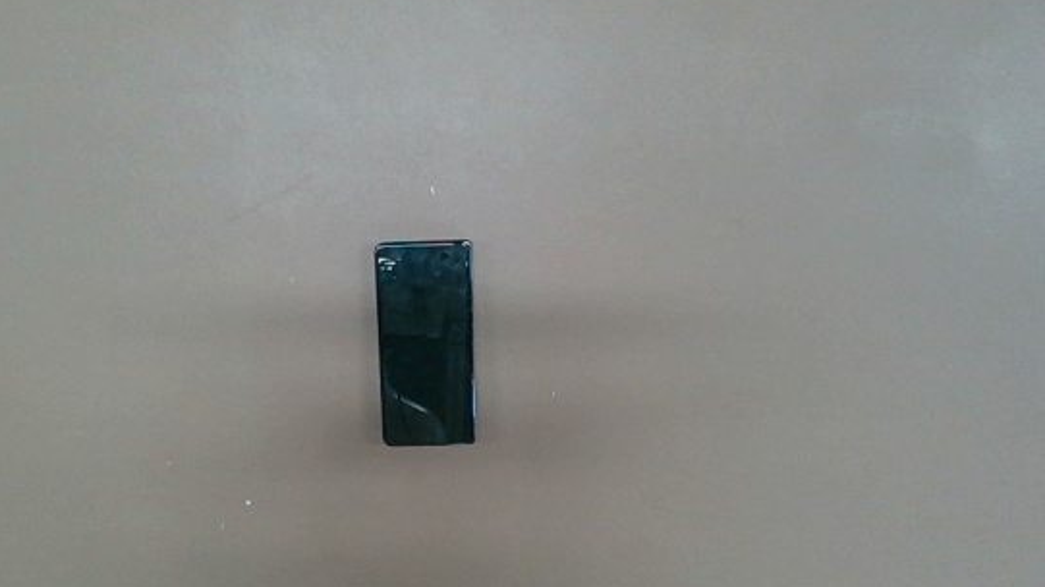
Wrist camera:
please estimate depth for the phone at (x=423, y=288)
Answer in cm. Looking through the camera, the phone at (x=423, y=288) is about 56 cm away.
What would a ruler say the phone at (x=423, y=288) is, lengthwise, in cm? Along its longest axis, the phone at (x=423, y=288) measures 16 cm.
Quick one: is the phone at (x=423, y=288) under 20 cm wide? yes
